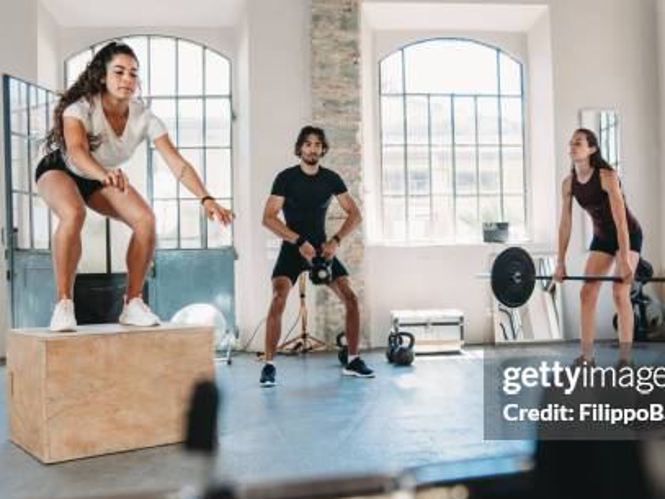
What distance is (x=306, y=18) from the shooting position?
8.33 metres

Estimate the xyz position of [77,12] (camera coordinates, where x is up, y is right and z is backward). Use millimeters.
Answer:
(2846, -3049, -8873)

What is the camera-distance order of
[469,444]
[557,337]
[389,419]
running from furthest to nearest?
[557,337], [389,419], [469,444]

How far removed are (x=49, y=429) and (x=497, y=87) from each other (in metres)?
7.65

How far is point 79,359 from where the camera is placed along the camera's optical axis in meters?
3.14

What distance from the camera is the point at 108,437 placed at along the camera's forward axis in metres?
3.28

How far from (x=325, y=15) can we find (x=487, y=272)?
3.55 m

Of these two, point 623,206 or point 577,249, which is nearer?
point 623,206

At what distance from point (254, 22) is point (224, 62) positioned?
1006mm

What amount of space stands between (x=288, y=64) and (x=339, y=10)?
0.86 meters

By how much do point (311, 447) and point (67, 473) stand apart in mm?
1034

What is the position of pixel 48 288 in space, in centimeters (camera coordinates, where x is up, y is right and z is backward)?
(-41, -286, -736)

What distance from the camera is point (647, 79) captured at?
28.2 ft

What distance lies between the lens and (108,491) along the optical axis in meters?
2.61

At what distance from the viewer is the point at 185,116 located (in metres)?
9.14

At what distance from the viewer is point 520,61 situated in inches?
365

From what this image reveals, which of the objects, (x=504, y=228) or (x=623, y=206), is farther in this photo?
(x=504, y=228)

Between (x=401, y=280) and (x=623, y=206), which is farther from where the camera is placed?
(x=401, y=280)

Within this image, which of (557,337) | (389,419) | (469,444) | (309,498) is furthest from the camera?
(557,337)

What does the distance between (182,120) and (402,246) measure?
3.24 metres

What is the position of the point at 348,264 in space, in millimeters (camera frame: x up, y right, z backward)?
(-172, 195, -8077)

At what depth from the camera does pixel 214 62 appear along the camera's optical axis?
9.21m

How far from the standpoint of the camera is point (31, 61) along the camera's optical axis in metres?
8.38
